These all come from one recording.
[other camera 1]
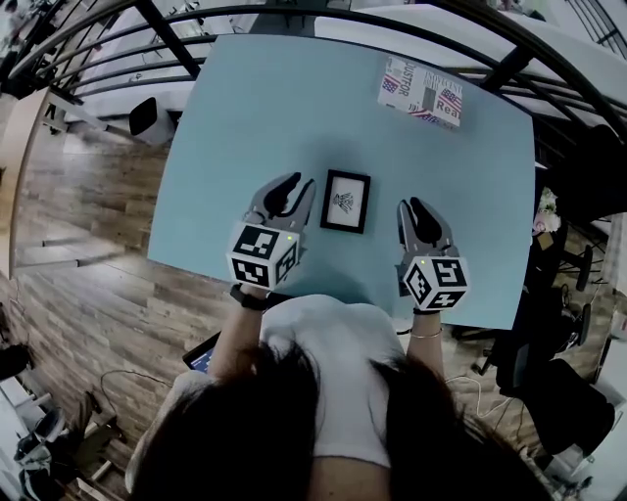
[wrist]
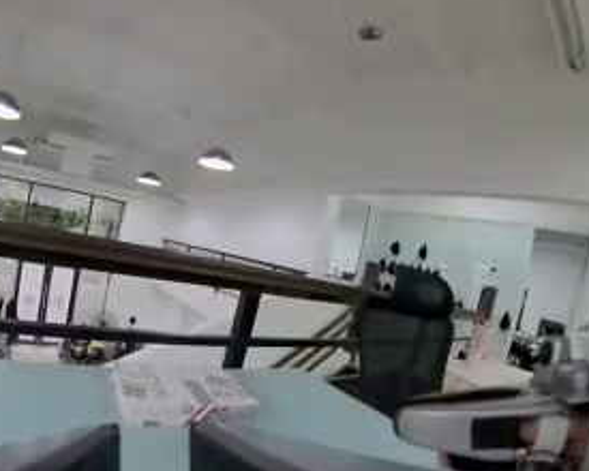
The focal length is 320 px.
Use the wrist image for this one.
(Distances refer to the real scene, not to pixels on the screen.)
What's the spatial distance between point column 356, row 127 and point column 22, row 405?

4.65 m

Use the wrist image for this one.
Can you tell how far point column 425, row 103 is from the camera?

3.94 m

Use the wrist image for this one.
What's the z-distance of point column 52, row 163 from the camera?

5.04 m

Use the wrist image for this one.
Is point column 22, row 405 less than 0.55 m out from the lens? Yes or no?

yes

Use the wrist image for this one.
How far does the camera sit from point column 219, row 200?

6.15 m

